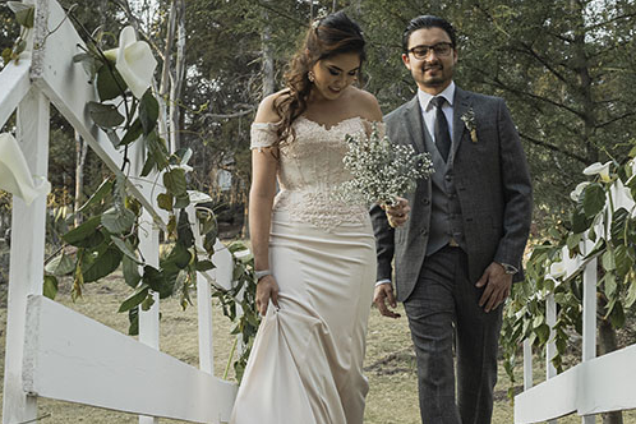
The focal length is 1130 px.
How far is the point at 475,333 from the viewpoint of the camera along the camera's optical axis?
4.20 meters

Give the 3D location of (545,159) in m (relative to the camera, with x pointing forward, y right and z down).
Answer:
(6.82, 1.38, -0.32)

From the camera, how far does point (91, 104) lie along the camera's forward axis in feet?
6.98

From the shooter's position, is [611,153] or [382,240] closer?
[382,240]

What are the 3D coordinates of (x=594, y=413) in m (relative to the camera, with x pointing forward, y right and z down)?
(3.57, 0.87, 0.63)

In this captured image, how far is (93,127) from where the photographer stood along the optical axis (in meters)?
2.19

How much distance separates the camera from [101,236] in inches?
82.5

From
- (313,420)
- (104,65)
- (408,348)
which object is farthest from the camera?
(408,348)

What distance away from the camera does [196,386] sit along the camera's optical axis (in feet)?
11.0

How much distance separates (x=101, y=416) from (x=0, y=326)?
444 centimetres

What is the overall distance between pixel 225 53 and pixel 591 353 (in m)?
18.7

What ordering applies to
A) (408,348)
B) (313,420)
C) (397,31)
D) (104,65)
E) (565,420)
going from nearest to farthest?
(104,65)
(313,420)
(397,31)
(565,420)
(408,348)

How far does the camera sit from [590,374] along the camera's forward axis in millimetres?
3560

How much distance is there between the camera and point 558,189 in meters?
6.89

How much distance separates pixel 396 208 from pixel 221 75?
62.9 feet

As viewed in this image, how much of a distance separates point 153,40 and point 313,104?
1323 cm

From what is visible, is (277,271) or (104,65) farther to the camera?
(277,271)

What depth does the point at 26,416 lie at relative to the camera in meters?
1.73

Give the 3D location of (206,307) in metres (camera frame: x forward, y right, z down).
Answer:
(4.16, -0.41, 0.35)

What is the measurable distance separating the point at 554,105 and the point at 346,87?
2.49 m

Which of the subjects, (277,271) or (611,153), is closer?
(277,271)

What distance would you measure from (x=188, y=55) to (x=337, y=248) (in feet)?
59.7

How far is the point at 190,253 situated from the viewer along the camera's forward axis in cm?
274
